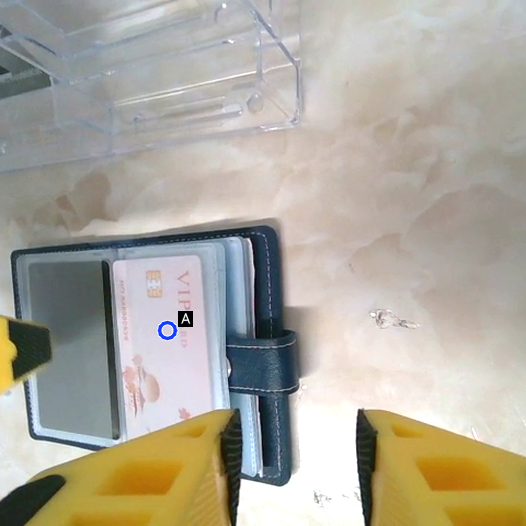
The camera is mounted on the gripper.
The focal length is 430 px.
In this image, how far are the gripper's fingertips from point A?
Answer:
10.5 cm
